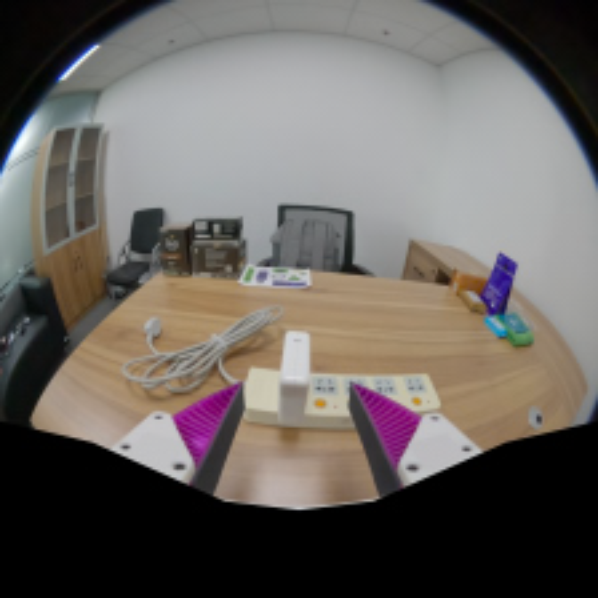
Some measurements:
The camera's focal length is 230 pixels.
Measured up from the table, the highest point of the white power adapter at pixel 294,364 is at 11.4cm.
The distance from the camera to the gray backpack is 107.9cm.
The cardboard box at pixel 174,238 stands 14.4cm high.
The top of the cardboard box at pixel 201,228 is 15.4cm above the table.
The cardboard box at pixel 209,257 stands 9.2cm high.
